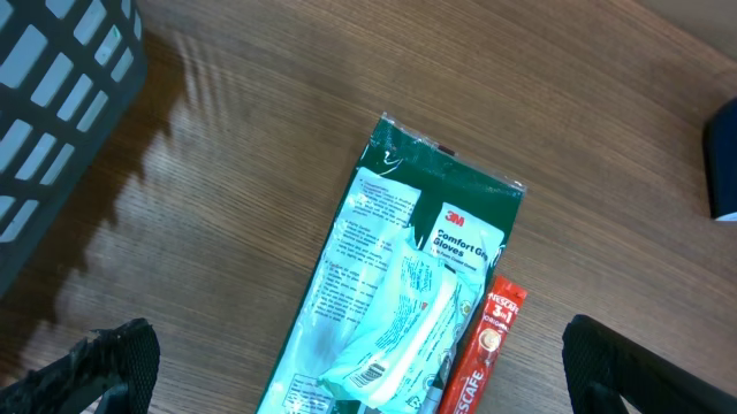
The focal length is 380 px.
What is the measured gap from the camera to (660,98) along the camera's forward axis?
375 mm

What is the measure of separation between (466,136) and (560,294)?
0.528 ft

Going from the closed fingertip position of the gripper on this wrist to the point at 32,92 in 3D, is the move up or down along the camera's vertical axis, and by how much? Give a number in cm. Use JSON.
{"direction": "up", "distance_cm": 8.7}

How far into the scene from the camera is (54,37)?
17.2 centimetres

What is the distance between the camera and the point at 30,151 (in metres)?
0.189

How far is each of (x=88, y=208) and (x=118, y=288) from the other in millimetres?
60

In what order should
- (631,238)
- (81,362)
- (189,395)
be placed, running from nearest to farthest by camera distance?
(81,362), (189,395), (631,238)

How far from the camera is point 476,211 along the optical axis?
0.301 m

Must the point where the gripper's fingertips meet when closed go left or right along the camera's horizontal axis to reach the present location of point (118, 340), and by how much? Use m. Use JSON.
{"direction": "left", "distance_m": 0.051}

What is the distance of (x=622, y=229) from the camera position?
346 mm

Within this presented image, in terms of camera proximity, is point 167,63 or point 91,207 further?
point 167,63

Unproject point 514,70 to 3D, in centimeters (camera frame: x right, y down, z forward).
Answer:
(13.4, -12.7, 34.5)

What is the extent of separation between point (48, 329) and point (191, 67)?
0.209 m

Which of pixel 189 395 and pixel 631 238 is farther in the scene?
pixel 631 238

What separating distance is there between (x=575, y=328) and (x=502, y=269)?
23.9 centimetres

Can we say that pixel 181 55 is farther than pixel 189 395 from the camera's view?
Yes

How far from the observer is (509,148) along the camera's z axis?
13.13 inches

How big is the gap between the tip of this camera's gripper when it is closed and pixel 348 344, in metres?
0.179

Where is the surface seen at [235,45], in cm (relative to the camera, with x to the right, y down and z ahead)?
(-10.7, -13.0, 29.7)

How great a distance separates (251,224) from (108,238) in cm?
9.7

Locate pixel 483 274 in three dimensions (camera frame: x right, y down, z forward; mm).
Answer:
(91, 53, 299)

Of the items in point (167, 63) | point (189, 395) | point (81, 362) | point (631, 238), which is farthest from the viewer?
point (631, 238)

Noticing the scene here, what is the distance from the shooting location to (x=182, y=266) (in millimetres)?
268

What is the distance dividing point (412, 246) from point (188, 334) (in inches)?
6.71

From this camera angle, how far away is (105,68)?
0.706 ft

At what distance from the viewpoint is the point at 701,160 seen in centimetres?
37.5

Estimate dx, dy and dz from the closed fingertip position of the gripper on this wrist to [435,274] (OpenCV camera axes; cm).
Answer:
(4.7, 1.2, 16.3)
